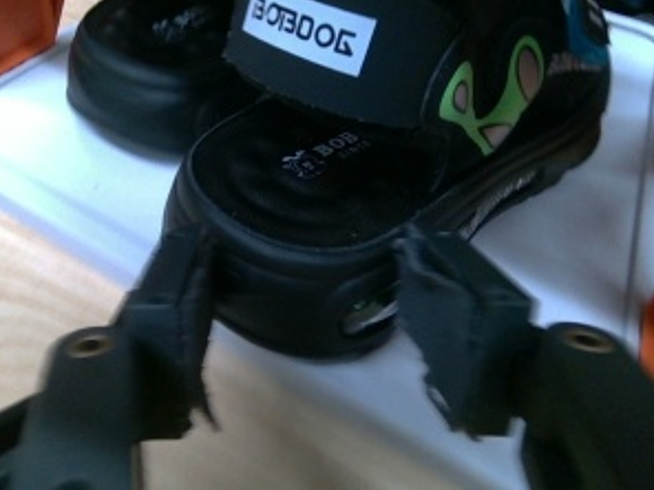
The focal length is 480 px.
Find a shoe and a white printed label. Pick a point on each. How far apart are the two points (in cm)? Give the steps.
Shoe: pixel (427, 65), depth ≈ 10.2 cm
White printed label: pixel (310, 29), depth ≈ 10.3 cm
Difference in the image plane ≈ 2.6 cm
Depth difference = 10.3 − 10.2 = 0.1 cm
Straight-line distance = √(difference in the image plane² + depth difference²) = √(2.6² + 0.1²) = 2.6 cm
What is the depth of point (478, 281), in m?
0.073
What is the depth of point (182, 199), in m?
0.105
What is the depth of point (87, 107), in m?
0.162
